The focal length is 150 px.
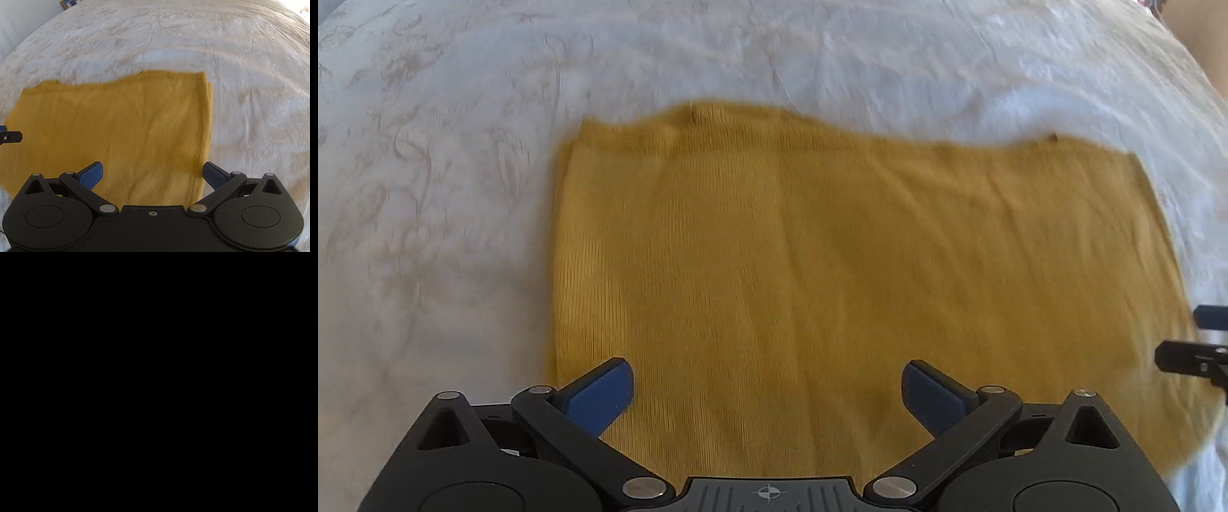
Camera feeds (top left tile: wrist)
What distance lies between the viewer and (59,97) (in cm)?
25.0

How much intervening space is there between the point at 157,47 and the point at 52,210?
0.304 m

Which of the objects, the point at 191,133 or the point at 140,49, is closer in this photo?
the point at 191,133

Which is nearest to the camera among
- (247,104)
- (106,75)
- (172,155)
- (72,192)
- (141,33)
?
(72,192)

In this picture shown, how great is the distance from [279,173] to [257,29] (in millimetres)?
428

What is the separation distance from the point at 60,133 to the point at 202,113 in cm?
20.5

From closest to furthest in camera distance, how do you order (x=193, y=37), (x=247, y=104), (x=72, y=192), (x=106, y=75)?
1. (x=72, y=192)
2. (x=247, y=104)
3. (x=106, y=75)
4. (x=193, y=37)

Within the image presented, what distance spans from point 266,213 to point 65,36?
661mm

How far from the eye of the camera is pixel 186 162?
15.9 cm

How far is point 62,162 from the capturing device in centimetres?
17.5

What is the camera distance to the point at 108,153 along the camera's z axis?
0.573 ft

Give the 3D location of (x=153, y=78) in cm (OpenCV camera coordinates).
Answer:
(-0.2, -7.1, 22.3)

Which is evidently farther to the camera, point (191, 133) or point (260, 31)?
point (260, 31)

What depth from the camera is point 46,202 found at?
0.050 m

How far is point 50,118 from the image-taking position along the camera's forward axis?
0.736 feet

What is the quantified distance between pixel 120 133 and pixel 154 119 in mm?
45

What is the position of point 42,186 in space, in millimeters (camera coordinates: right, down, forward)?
(-61, 33, 62)

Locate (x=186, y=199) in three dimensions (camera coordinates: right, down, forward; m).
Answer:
(0.033, 0.074, 0.140)

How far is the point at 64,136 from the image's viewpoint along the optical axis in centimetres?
19.8

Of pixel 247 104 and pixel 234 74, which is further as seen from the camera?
pixel 234 74

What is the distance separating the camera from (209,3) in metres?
0.480

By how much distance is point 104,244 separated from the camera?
3.7cm

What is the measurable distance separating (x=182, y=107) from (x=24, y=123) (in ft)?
1.009
